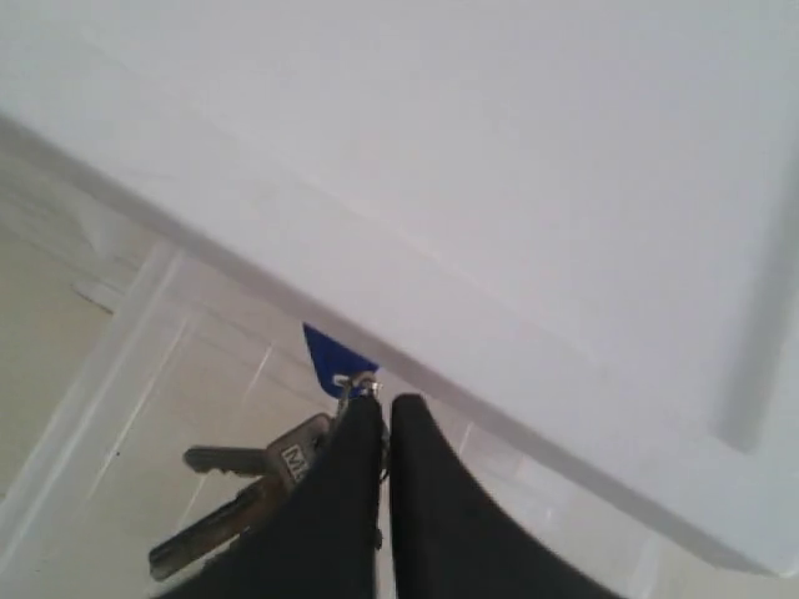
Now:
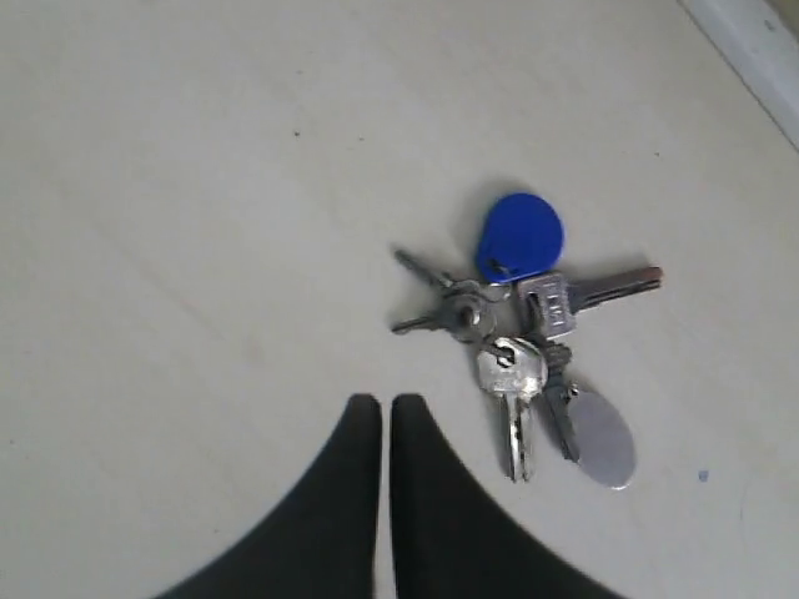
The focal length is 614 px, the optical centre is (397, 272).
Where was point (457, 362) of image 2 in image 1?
out of view
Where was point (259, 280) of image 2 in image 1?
out of view
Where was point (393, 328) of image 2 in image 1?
out of view
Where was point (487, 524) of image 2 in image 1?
on the gripper
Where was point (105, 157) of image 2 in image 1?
out of view
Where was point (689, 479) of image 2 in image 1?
out of view
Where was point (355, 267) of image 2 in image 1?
out of view
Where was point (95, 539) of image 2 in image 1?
out of view
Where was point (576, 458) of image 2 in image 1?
out of view
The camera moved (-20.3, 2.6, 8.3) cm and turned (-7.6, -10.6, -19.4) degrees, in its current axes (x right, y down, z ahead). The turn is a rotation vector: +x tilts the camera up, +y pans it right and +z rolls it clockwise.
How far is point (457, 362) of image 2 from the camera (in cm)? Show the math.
Same point in image 1: out of view, so can't triangulate
Depth by eye ≈ 22.8 cm
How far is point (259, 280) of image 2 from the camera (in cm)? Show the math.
Same point in image 1: out of view, so can't triangulate
Depth by eye ≈ 21.7 cm
